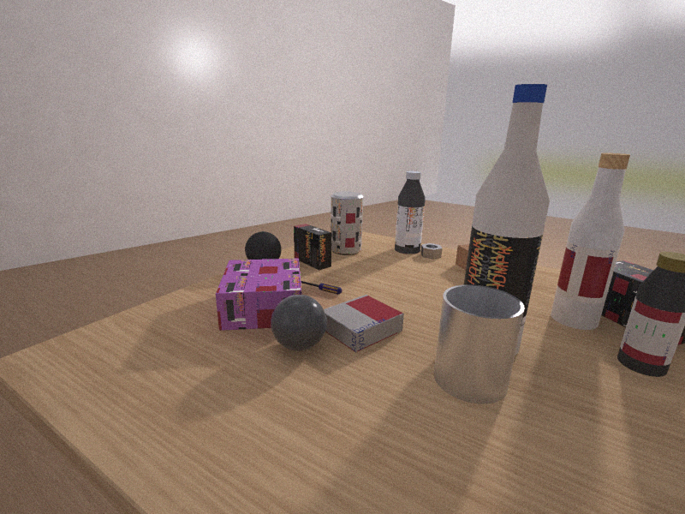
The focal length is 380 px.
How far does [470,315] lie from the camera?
1.169 ft

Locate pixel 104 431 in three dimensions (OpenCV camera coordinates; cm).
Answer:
(-21.0, 15.4, 33.9)

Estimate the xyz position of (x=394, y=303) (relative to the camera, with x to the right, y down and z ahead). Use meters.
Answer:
(0.079, 0.072, 0.588)

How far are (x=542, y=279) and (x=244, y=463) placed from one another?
0.595 metres

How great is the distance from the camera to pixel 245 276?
539mm

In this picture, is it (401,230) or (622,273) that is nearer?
(622,273)

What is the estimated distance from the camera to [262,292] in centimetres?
49.3

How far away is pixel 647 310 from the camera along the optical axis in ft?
1.369

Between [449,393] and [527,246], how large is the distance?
176 mm

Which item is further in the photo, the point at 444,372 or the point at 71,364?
the point at 71,364

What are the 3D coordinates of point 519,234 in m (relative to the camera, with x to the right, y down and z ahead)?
(0.186, -0.024, 0.404)

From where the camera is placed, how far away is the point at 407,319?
0.541 metres

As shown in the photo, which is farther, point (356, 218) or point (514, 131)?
point (356, 218)

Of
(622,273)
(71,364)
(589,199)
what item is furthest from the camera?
(622,273)

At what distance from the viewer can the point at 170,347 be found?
46.4 centimetres

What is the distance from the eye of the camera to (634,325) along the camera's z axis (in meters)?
0.434

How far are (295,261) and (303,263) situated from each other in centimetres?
14.6

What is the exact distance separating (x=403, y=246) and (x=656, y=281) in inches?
17.67

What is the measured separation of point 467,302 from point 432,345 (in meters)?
0.084

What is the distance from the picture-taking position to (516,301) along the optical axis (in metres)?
0.388

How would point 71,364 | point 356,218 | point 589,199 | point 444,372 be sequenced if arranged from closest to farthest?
point 444,372 < point 71,364 < point 589,199 < point 356,218

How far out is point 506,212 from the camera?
401 millimetres

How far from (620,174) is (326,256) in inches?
17.90
